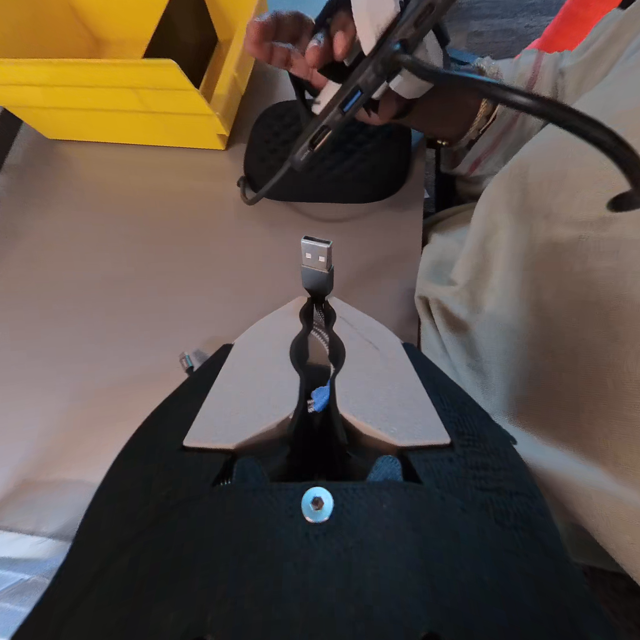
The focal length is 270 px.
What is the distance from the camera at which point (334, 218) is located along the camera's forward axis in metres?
0.29

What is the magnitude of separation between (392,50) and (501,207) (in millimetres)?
145

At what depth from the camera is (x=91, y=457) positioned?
0.26 m

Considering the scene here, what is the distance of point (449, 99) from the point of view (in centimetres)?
23.7

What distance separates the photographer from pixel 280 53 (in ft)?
0.63

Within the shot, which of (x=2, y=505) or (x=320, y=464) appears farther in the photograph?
(x=2, y=505)

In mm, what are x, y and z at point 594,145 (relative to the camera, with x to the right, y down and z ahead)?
(106, -67, 103)

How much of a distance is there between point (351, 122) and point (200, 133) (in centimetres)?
17.2

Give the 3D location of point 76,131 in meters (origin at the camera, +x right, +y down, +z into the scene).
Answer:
(-0.313, -0.242, 0.344)

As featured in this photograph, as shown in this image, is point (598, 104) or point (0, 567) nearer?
point (598, 104)

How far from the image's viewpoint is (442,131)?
0.847 feet

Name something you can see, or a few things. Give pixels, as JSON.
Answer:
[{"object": "braided USB cable", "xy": [317, 263]}]

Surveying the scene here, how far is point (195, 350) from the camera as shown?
0.891 feet

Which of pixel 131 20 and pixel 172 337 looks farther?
pixel 131 20

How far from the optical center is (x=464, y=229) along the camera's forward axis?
0.26m

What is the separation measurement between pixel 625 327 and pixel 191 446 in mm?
187

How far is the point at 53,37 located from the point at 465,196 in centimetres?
57.9

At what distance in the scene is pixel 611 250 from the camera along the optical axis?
14.0cm
